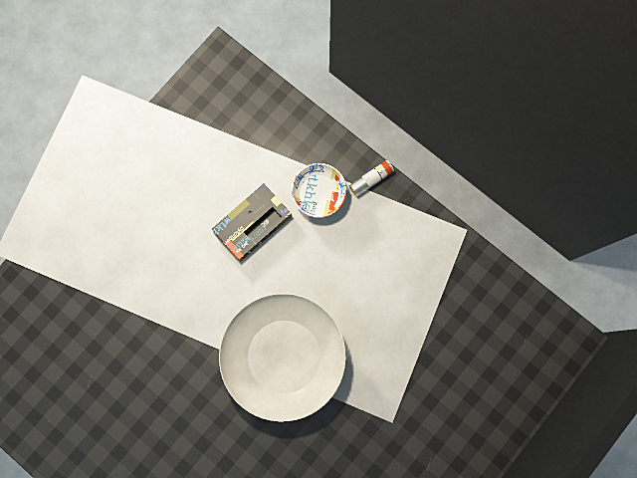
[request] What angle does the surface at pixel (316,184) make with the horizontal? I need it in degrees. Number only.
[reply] 0
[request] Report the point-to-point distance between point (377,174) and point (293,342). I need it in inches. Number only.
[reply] 11.1
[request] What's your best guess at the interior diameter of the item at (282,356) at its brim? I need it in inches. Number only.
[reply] 7.0
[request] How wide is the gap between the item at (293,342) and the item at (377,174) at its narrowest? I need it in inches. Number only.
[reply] 7.0
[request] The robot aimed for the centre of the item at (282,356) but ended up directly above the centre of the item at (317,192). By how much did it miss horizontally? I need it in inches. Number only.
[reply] 9.8
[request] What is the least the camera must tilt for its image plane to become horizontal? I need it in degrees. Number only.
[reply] 10
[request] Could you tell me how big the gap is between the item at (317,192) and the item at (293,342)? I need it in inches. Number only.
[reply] 4.7
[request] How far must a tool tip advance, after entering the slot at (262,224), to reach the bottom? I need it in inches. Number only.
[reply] 0.8
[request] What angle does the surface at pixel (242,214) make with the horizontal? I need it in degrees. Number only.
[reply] 0
